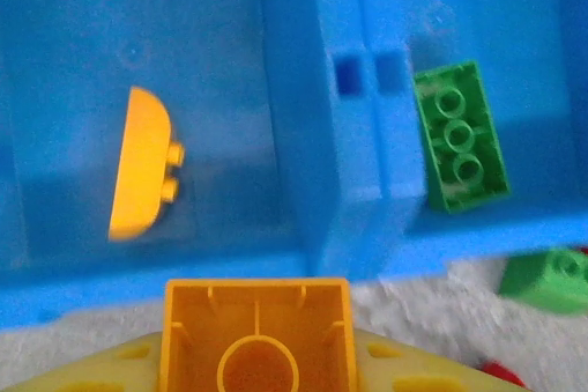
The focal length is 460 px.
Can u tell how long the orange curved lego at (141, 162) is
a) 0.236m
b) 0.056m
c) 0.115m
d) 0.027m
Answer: b)
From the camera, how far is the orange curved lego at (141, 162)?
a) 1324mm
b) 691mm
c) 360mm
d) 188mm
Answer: d)
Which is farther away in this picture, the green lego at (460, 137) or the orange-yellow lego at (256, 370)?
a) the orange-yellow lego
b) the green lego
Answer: b)
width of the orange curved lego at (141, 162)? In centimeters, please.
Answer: 2.1cm.
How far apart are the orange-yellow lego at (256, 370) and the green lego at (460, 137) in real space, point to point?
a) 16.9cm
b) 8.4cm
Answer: a)
